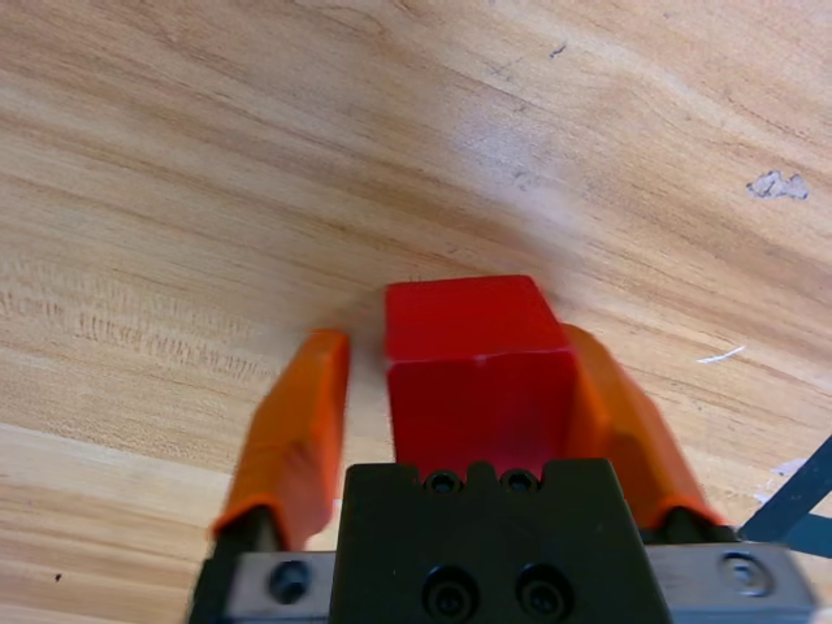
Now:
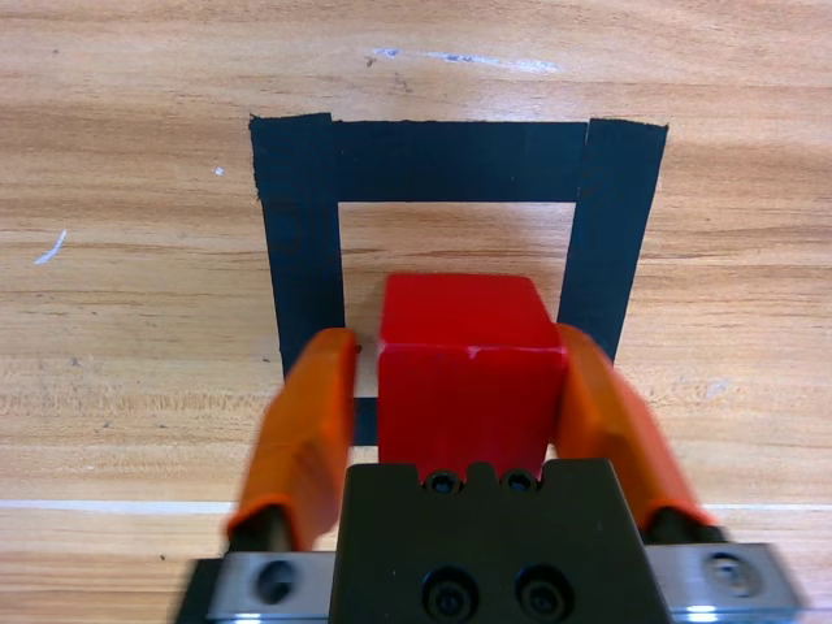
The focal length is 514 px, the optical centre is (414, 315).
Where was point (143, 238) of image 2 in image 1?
[791, 370]
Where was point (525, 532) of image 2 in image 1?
on the gripper
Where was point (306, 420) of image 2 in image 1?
on the gripper
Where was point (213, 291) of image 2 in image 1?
[798, 419]
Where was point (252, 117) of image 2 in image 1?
out of view
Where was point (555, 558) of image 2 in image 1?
on the gripper
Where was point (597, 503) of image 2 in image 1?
on the gripper
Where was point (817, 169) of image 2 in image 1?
out of view
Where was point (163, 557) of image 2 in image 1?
hidden
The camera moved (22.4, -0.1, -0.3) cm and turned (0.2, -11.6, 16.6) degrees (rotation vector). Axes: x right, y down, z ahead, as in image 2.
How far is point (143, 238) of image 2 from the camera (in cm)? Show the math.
In image 1: (791, 370)
Lens distortion: small
Without the rotation = (791, 370) rotated by (-0.2, 11.6, -16.6) degrees = (981, 234)
Parallax in x = 981 − 143 = 838 px
Pixels from centre = 981 − 414 = 567 px
Depth = (focal length × move right − pixels from centre × move ahead) / parallax = (514 × 22.4 − 567 × (-0.3)) / 838 = (11513.6 − (-170.1)) / 838 = 11683.7 / 838 = 13.9 cm
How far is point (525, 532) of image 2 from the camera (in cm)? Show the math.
In image 1: it moves with the camera, so can't triangulate
Estimated depth ≈ 6.4 cm
